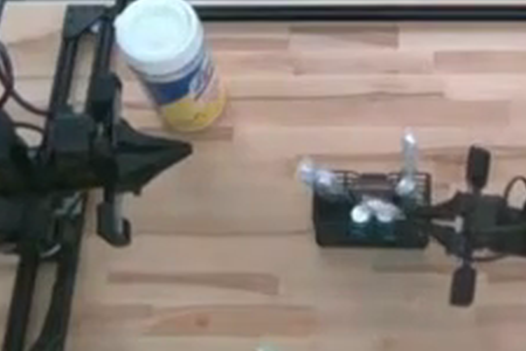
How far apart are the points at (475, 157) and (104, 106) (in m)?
0.439
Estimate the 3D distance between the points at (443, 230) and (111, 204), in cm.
38.7
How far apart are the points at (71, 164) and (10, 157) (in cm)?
5.6
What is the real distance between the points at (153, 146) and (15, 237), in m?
0.254
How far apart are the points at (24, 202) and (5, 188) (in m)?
0.151
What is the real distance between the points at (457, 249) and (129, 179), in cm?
38.9
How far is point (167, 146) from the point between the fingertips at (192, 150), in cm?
2.8
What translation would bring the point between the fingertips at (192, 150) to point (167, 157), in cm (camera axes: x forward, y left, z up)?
-1.4, 2.4, -0.7
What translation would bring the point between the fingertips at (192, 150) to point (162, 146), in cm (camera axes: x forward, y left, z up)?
-1.0, 3.0, 0.5
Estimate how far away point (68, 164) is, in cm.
73.4
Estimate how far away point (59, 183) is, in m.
0.777
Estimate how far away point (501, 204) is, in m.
0.854
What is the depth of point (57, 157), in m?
0.774
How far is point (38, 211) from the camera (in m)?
0.923
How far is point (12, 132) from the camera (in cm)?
71.6
